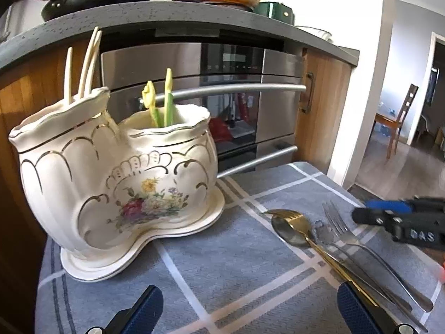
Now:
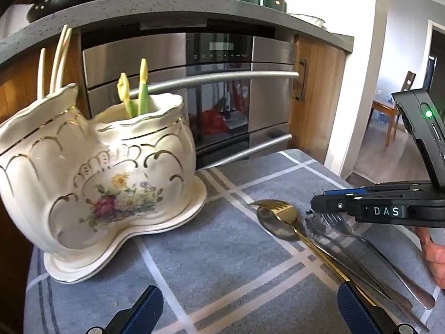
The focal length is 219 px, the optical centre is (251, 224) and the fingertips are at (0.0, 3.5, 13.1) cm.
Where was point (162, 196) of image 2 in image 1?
[187, 202]
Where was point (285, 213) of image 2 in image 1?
[297, 222]
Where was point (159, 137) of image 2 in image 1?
[189, 147]
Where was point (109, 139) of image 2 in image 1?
[140, 145]
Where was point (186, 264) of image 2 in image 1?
[206, 266]
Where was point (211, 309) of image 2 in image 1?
[230, 308]
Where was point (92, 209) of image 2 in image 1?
[120, 211]
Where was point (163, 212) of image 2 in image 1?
[186, 217]
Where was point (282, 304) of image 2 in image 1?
[295, 305]
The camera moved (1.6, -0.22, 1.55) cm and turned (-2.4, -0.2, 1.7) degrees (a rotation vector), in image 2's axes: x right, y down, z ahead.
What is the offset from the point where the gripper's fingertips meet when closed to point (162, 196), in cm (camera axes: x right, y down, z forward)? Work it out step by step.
Match in image 1: (187, 202)
Lens distortion: too large to triangulate
Depth: about 15.8 cm
Right of the camera: about -6.9 cm
Down from the camera: about -2.2 cm
Offset = (right, down, depth) - fingertips = (-6.9, -2.2, 15.8) - (0.0, 3.5, 13.1) = (-6.9, -5.7, 2.7) cm
Between the fingers? no
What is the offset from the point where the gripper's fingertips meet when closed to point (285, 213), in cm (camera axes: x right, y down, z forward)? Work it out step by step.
Match in image 1: (297, 222)
Lens distortion: small
With the camera's turn undone = (297, 222) rotated by (2.4, 0.2, -1.7) degrees = (298, 211)
Shift in x = 298 - 285 = 13 px
Pixels from centre = 298 - 251 = 47 px
Depth = (focal length * move right - pixels from centre * move ahead) / shift = (219 * 1.6 - 47 * 1.55) / 13 = (350.4 - 72.85) / 13 = 277.55 / 13 = 21.4 cm
Right of the camera = (x - centre x) * depth / focal length = (285 - 251) * 21.4 / 219 = 3.3 cm
Down from the camera = (y - centre y) * depth / focal length = (213 - 224) * 21.4 / 219 = -1.1 cm
Offset = (right, down, depth) - fingertips = (3.3, -1.1, 21.4) - (0.0, 3.5, 13.1) = (3.3, -4.6, 8.3) cm
Between the fingers? no
